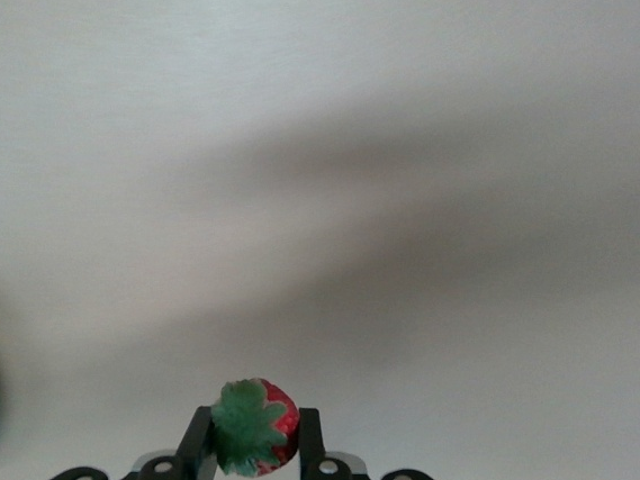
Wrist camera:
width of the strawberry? approx. 2.8 centimeters
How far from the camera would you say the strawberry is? approx. 14.0 centimeters
